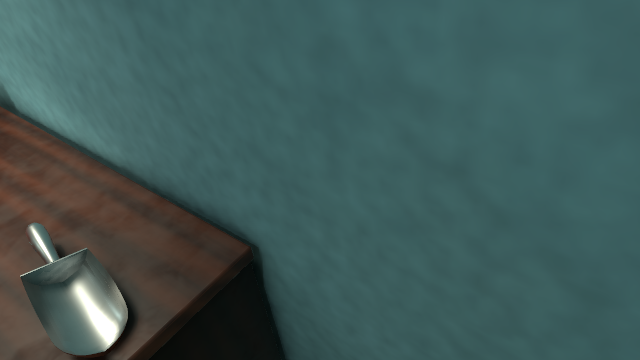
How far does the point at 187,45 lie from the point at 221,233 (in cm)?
24.6

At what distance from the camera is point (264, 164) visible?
45.0cm

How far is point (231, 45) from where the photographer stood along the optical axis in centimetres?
37.6

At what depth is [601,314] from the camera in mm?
299

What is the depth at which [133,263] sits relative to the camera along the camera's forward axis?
21.77 inches

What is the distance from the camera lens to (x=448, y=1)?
9.57 inches

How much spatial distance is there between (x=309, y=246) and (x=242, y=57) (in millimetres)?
209

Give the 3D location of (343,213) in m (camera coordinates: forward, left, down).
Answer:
(0.414, -0.021, 0.030)

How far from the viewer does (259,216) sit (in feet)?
1.706

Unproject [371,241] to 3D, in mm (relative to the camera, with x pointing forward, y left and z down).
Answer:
(412, -46, 55)

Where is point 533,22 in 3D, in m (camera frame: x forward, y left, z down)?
(0.223, -0.103, -0.076)

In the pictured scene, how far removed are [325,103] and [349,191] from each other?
0.083m

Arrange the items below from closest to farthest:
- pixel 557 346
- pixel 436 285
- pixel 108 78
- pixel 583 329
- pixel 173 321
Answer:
pixel 583 329
pixel 557 346
pixel 436 285
pixel 173 321
pixel 108 78

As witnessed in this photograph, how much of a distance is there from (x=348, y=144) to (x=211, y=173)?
0.229 metres

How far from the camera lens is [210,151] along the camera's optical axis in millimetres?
503

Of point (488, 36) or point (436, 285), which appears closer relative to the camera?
point (488, 36)

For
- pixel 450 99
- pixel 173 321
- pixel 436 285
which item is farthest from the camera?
pixel 173 321

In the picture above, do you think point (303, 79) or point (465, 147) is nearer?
point (465, 147)

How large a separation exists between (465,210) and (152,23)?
323 mm

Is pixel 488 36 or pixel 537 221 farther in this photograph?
pixel 537 221

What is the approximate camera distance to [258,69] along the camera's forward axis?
37.2 cm

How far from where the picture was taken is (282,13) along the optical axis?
1.053ft

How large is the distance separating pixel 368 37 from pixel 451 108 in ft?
0.221
